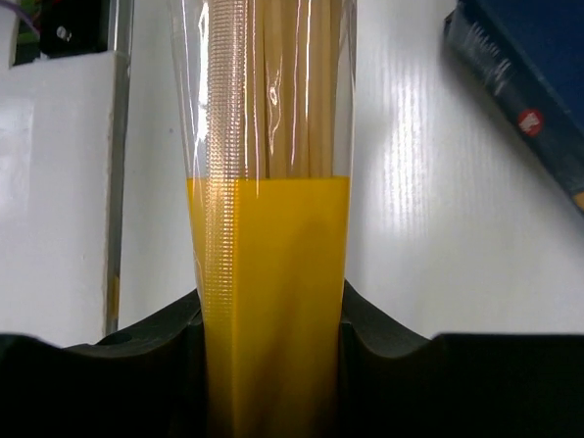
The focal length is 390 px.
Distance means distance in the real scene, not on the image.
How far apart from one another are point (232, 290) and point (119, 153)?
1.028ft

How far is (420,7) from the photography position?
291 mm

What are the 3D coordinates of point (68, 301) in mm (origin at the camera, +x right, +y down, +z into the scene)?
(-206, 76, 352)

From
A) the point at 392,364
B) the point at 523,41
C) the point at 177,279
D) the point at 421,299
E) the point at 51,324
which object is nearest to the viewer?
the point at 392,364

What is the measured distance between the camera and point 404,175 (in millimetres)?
288

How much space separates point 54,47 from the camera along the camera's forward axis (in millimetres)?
370

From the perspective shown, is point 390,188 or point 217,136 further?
point 390,188

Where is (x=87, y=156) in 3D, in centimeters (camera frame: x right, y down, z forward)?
(-18.9, -5.8, 35.5)

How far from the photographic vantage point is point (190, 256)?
1.077ft

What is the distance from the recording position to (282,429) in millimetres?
86

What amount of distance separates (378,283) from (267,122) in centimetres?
22.6

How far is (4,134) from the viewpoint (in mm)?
382

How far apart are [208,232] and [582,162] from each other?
227 millimetres

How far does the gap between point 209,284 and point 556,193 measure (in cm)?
26.9

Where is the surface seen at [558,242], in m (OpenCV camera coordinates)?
(0.183, 0.016, 0.259)

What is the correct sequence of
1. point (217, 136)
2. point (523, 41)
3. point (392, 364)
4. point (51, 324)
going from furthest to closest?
point (51, 324) > point (523, 41) > point (217, 136) > point (392, 364)

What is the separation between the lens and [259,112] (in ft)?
0.272

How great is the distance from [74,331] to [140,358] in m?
0.351

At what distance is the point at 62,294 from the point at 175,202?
0.464ft

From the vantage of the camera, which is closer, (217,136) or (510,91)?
(217,136)

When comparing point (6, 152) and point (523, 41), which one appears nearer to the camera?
point (523, 41)

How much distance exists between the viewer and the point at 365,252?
11.50 inches

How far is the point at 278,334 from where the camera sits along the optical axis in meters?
0.085
